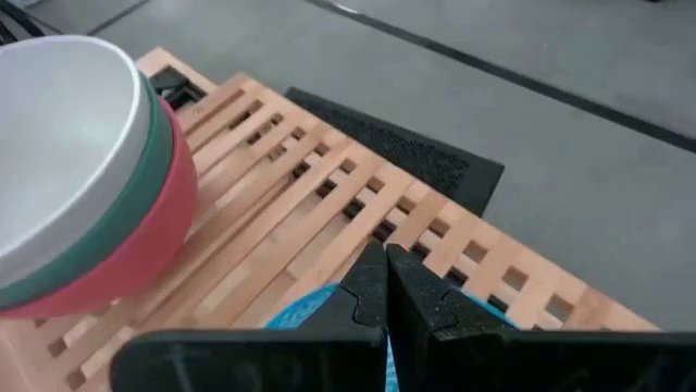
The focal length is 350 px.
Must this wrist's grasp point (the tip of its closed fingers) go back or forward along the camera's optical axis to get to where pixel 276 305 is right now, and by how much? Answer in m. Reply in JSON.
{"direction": "forward", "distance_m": 0.105}

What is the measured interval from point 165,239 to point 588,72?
6.148 ft

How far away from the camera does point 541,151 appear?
1366 millimetres

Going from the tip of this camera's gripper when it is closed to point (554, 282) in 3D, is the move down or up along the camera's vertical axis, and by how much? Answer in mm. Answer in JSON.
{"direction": "down", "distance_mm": 29}

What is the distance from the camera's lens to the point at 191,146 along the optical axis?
281mm

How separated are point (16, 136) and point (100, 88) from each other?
0.059m

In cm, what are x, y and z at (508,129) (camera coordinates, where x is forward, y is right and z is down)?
(143.8, 63.3, -28.5)

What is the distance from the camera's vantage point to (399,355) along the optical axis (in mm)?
84

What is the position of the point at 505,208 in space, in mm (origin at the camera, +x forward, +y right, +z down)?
(1256, 540, 35)

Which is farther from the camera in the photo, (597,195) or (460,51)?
(460,51)

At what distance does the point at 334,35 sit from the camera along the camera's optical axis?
1.870 m

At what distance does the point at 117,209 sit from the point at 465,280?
7.21 inches

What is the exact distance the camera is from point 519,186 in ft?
4.248

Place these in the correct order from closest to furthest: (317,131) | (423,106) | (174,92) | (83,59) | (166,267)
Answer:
1. (83,59)
2. (166,267)
3. (317,131)
4. (174,92)
5. (423,106)

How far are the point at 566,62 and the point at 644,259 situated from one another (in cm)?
94.9

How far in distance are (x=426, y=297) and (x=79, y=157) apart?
9.73 inches

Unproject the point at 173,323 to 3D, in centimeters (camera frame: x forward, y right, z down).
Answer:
(21.5, -11.1, 7.7)

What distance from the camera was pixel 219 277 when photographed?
0.744 feet

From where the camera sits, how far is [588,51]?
5.300 ft

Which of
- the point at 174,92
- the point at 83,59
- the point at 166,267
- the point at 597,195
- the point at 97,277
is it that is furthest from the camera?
the point at 597,195

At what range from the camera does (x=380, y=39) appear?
1813 mm

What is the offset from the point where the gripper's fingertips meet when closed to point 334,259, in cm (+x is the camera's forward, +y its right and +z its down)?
(11.8, -2.3, 2.1)

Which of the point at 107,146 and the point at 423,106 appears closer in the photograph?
the point at 107,146

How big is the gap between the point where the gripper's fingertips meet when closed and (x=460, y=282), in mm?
120

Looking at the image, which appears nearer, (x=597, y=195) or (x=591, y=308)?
(x=591, y=308)

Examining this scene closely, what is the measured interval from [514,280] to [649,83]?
1.805 meters

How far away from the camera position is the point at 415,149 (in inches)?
30.78
